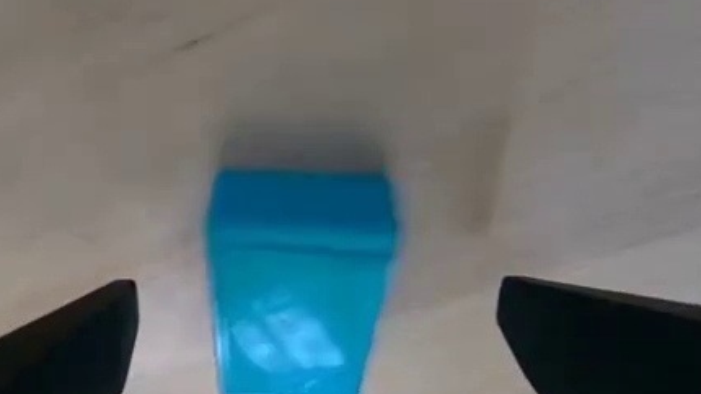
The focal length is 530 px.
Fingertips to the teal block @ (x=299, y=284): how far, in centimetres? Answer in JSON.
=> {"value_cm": 1.8}
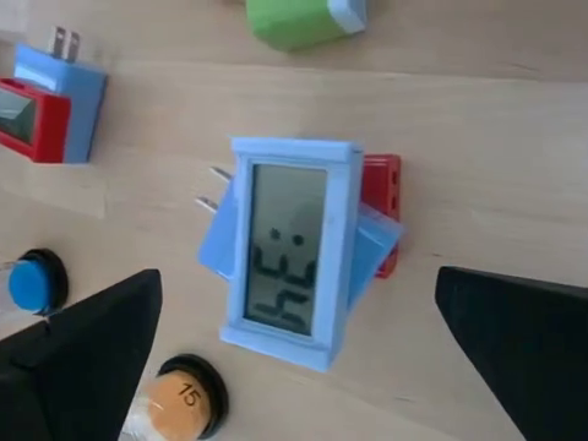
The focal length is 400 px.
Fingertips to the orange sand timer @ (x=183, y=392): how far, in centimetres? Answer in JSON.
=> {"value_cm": 12.4}
